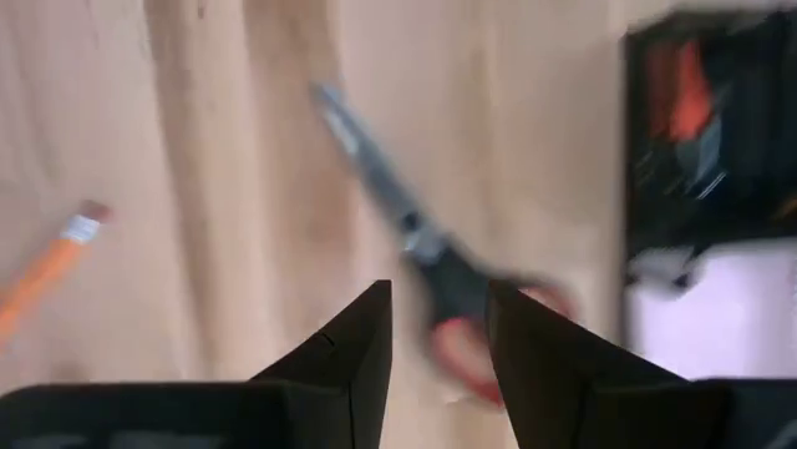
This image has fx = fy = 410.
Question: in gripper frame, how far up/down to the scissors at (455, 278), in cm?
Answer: Down 3.9 cm.

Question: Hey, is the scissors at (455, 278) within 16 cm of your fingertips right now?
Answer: Yes.

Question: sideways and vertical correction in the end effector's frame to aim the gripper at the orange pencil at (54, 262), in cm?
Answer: Left 17.7 cm and down 2.7 cm.

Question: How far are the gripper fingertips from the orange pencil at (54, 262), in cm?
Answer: 19.5 cm.

